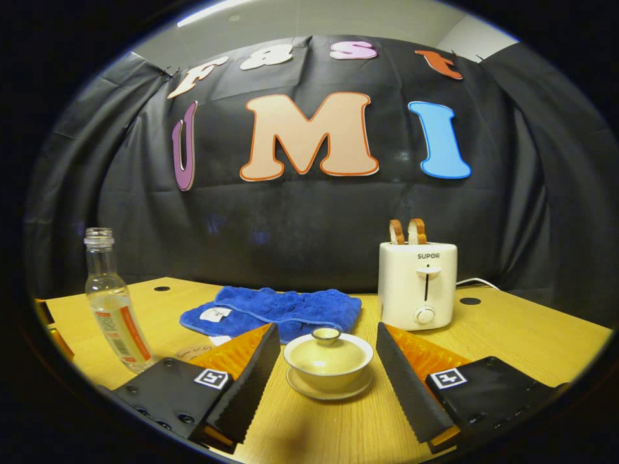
how far between the spot at (361, 270) and the spot at (308, 168)
[cm] Roughly is fine.
35 cm
Tell me how far it is between the spot at (296, 208) and the spot at (467, 258). [cm] Roughly is fine.
53 cm
Where along the depth axis is the spot at (296, 208), counting from the camera (cm)? Roughly is fine.
55 cm
Estimate the distance from the camera to the spot at (467, 258). [cm] Roughly is fine.
46 cm
